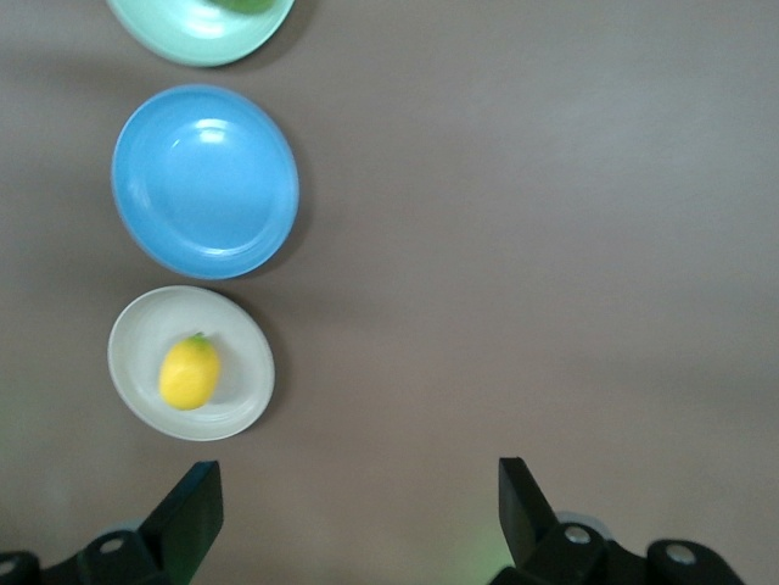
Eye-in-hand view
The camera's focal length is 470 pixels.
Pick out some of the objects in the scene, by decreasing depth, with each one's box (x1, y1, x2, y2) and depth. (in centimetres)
white plate: [108, 285, 275, 441]; 56.1 cm
yellow lemon: [158, 333, 220, 410]; 51.4 cm
blue plate: [112, 85, 298, 279]; 50.7 cm

